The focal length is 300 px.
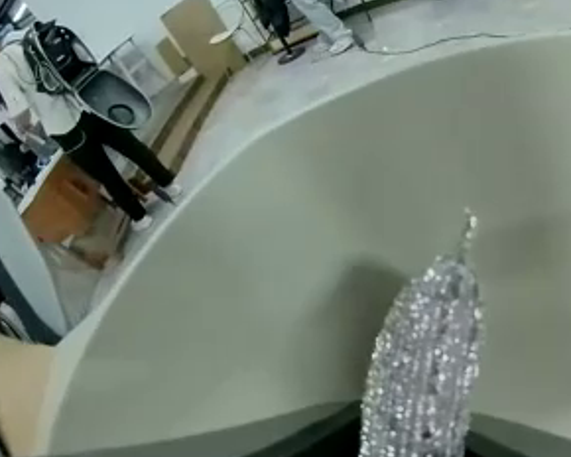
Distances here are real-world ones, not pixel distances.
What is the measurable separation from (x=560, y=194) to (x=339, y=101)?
81 millimetres

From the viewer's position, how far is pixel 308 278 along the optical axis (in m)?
0.11

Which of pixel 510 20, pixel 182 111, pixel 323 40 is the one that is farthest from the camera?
pixel 182 111

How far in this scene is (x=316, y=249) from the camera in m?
0.11

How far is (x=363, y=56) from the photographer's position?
7.119ft

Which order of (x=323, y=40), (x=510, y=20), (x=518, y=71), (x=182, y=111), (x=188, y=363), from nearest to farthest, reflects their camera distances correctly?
(x=518, y=71), (x=188, y=363), (x=510, y=20), (x=323, y=40), (x=182, y=111)

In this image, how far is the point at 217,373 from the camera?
10.3 centimetres

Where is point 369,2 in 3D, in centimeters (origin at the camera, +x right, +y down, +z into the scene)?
(70.1, -242.3, 273.0)

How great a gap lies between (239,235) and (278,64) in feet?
10.67

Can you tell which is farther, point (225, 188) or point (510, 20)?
point (510, 20)

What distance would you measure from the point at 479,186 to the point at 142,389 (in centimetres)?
13.4

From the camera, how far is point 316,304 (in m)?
0.11

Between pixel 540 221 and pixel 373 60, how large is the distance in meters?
2.42

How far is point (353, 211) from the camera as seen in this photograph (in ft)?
0.34

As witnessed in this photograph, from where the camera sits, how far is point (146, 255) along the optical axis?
3.88 inches

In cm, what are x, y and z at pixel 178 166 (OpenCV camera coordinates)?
(-91.9, -52.1, 264.0)

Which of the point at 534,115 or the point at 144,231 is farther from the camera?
the point at 144,231

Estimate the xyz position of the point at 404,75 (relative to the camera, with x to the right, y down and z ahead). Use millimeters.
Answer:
(33, -48, 81)

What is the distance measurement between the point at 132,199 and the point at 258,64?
1976 mm

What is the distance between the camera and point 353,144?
94mm

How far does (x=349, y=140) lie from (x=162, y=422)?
0.381 feet

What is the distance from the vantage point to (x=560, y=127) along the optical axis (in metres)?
0.07

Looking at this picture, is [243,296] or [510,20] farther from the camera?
[510,20]
